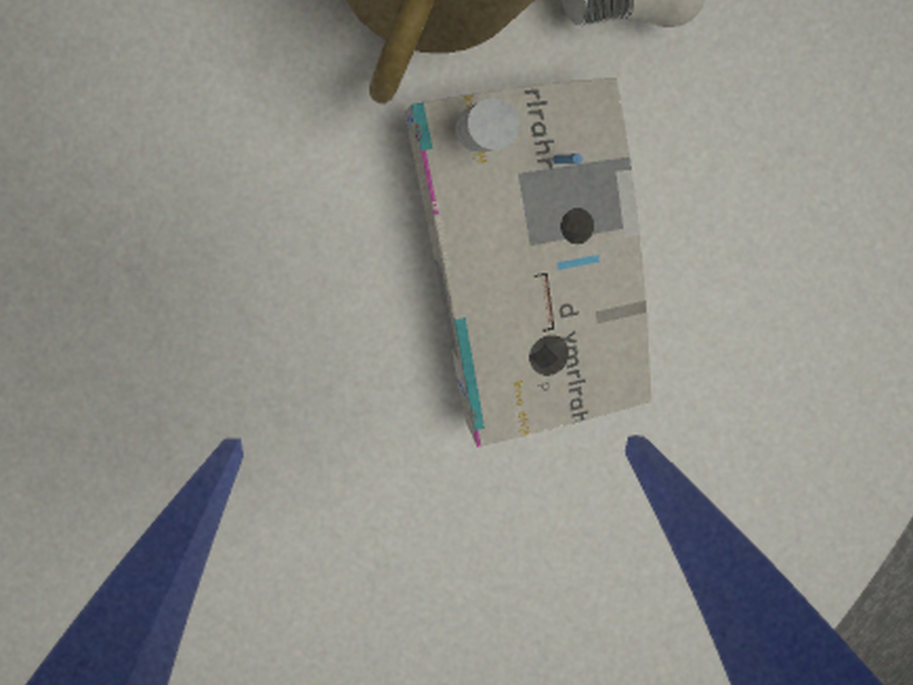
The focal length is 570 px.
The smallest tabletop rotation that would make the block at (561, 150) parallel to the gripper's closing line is 78 deg.
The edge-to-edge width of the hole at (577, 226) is 1.6 cm.
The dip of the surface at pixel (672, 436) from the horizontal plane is 0 deg.
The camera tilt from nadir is 20 deg.
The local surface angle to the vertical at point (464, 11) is 0 deg.
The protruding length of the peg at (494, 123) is 2.7 cm.
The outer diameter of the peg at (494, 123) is 2.0 cm.
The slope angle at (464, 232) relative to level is 0 deg.
